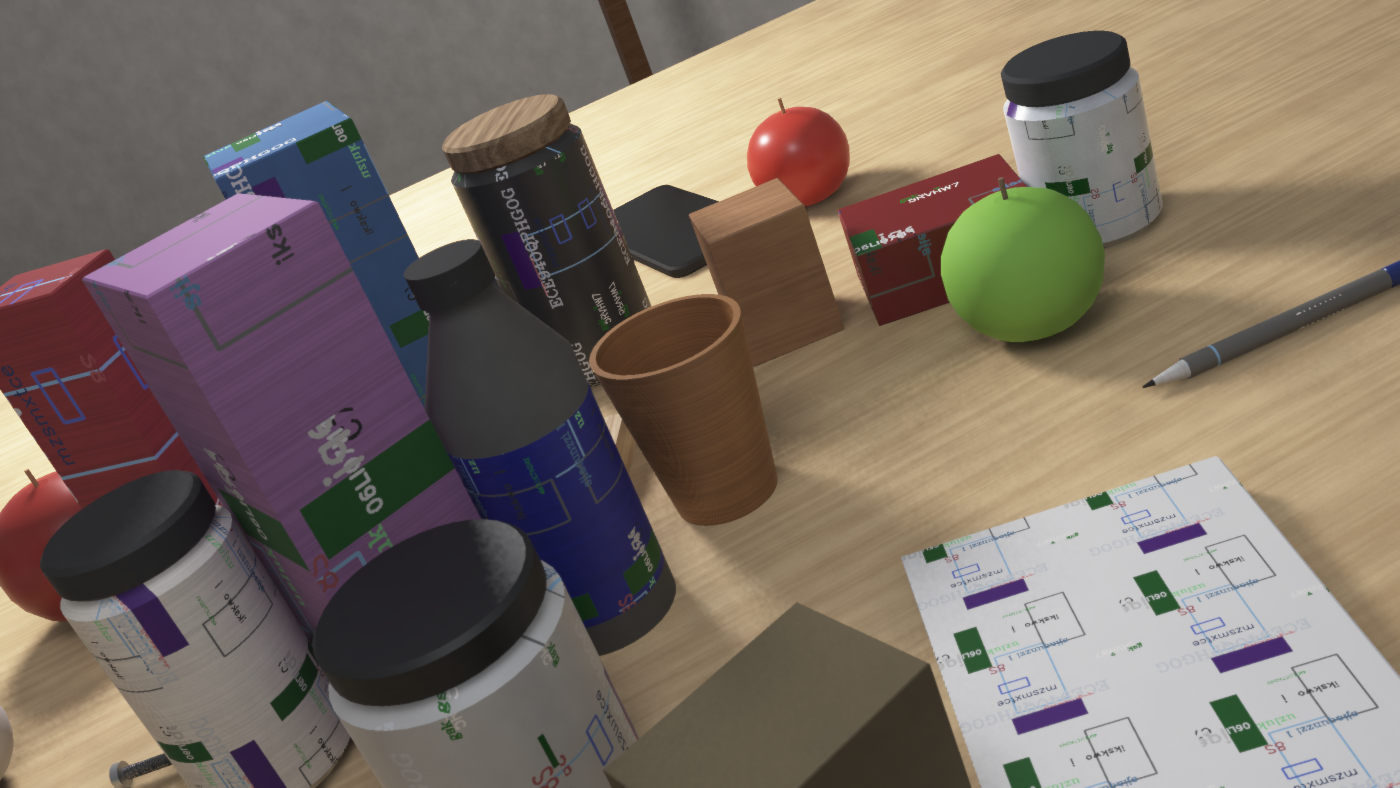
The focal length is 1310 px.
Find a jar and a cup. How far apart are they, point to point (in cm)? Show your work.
Jar: pixel (196, 636), depth ≈ 46.8 cm
Cup: pixel (692, 404), depth ≈ 53.8 cm
Offset in the image plane ≈ 19.4 cm
Depth offset = 53.8 − 46.8 = 7.0 cm
Distance = √(offset in the image plane² + depth offset²) = √(19.4² + 7.0²) = 20.6 cm
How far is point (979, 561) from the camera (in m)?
0.47
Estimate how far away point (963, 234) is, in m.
0.60
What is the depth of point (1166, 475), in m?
0.48
